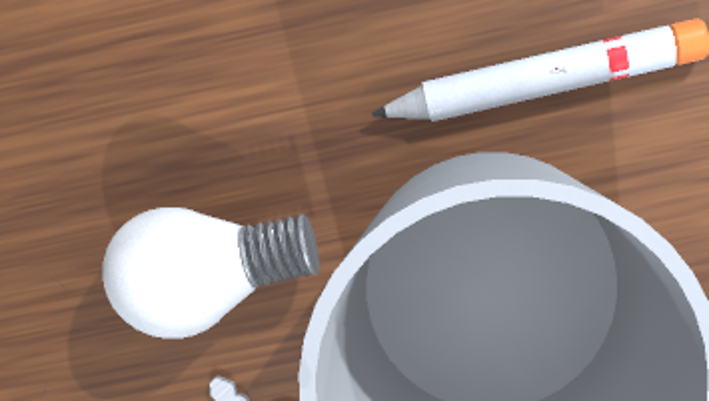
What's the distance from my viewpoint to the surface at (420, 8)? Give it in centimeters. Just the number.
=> 24.6
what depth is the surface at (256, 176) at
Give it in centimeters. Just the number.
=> 25.6
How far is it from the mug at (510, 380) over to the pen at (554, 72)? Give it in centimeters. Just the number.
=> 8.6
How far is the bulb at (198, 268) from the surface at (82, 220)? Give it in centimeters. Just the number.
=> 5.2
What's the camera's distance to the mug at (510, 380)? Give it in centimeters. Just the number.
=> 24.9
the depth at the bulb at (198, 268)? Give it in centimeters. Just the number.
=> 22.9
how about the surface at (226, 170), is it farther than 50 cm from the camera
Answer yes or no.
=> No
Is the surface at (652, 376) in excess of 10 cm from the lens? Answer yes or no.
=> Yes
